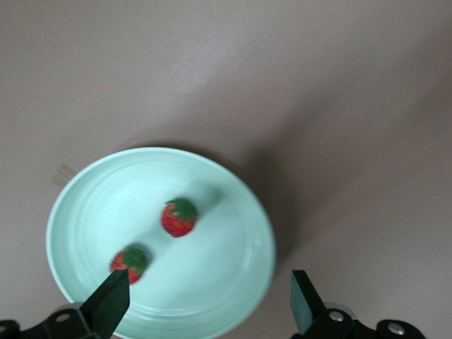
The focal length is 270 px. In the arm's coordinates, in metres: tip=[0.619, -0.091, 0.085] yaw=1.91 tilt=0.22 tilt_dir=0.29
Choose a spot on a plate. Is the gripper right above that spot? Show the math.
Plate: at (233, 198)
Spot straight below the gripper: (217, 212)
Gap right in the picture ≈ 0.015 m
Gap up in the picture ≈ 0.015 m
Picture right, in the arm's axes = (cos(yaw), sin(yaw)) = (cos(1.91), sin(1.91)) = (-0.333, 0.943)
Picture up, in the arm's axes = (-sin(yaw), cos(yaw)) = (-0.943, -0.333)
Move = gap right · picture right + gap up · picture up = 0.015 · (-0.333, 0.943) + 0.015 · (-0.943, -0.333) = (-0.019, 0.009) m
Goal = tip + move = (0.619, -0.091) + (-0.019, 0.009) = (0.600, -0.082) m
Distance to move = √((-0.019)² + 0.009²) = 0.021 m
Lined up (within 0.02 m)? 0.021 ≥ 0.02, so no
